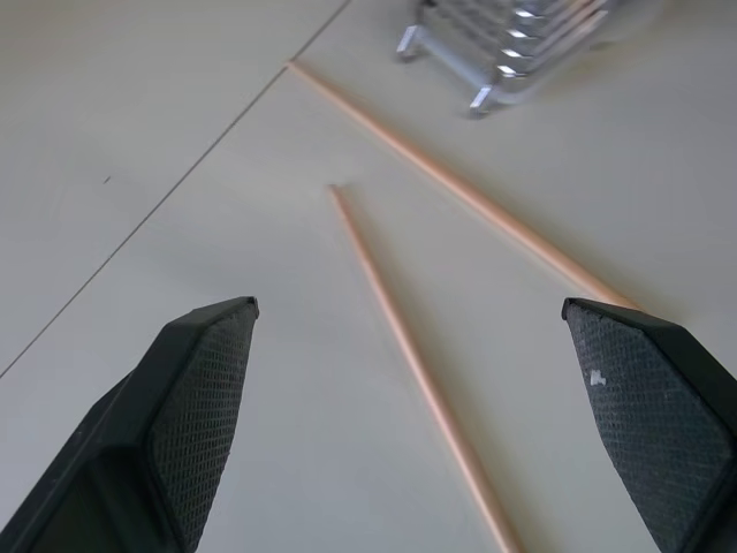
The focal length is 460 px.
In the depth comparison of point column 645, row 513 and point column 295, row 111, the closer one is point column 645, row 513.
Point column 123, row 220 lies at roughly 233mm from the camera.
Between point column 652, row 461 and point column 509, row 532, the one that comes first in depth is point column 652, row 461.
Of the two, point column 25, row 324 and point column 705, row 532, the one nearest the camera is point column 705, row 532.
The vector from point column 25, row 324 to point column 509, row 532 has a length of 233mm.
